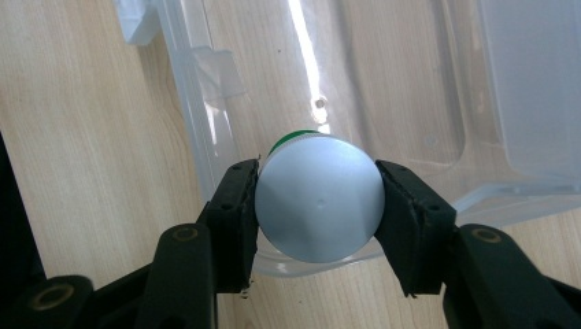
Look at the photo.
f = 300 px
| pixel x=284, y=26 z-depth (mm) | 216 |
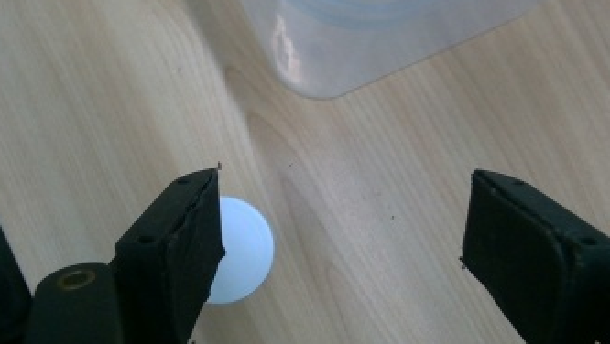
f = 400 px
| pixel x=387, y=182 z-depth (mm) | 213 |
